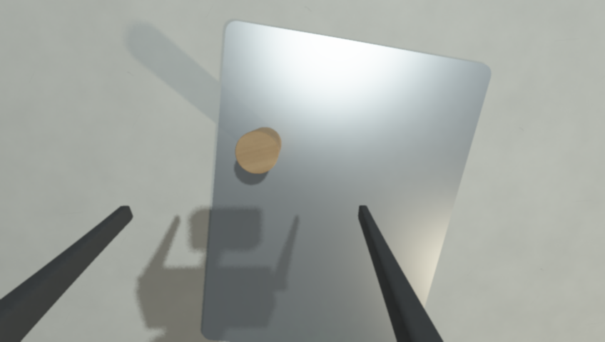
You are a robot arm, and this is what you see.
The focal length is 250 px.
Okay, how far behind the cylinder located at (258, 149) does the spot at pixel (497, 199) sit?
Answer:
83 mm
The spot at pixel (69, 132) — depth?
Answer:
228 mm
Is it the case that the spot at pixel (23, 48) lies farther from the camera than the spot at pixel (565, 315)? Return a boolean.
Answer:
false
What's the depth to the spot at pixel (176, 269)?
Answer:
261 mm
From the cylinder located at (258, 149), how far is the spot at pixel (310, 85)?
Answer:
88 mm
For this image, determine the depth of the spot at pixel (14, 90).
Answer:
218 mm
